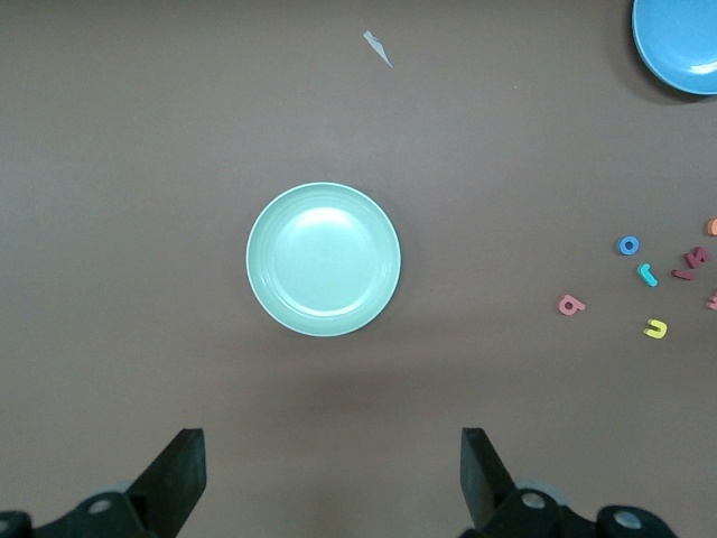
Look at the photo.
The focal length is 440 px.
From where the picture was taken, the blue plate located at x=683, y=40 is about 0.54m away.
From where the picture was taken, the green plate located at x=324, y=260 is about 0.57m away.
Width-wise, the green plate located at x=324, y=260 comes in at 0.20m.
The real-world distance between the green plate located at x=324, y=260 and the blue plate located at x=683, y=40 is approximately 0.53m.
